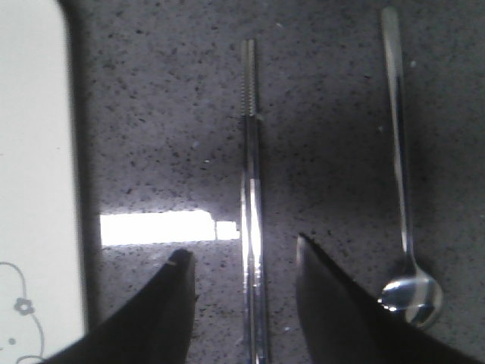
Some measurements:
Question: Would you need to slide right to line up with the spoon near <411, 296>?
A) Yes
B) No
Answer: A) Yes

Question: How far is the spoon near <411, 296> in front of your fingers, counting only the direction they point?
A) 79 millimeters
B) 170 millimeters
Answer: A) 79 millimeters

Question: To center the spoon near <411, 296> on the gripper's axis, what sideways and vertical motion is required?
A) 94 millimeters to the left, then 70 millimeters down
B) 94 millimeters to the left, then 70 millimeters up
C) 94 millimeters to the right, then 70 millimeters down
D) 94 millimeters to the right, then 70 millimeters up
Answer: C) 94 millimeters to the right, then 70 millimeters down

